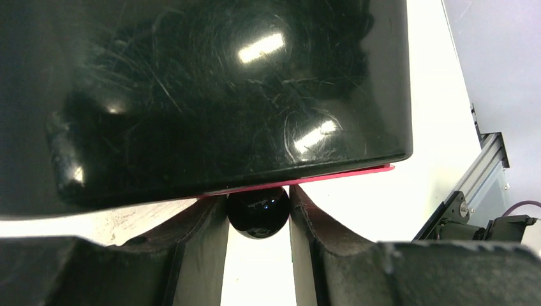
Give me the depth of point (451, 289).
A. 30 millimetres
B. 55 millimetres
A.
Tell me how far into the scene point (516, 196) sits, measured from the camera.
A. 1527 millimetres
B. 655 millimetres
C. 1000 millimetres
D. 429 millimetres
B.
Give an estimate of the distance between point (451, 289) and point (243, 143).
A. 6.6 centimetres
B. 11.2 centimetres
A.
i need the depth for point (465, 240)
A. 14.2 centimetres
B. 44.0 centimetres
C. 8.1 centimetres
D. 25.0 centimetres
B.
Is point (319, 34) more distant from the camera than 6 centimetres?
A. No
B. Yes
B.
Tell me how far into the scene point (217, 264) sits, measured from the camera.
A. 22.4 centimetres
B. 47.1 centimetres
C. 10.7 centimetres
C.
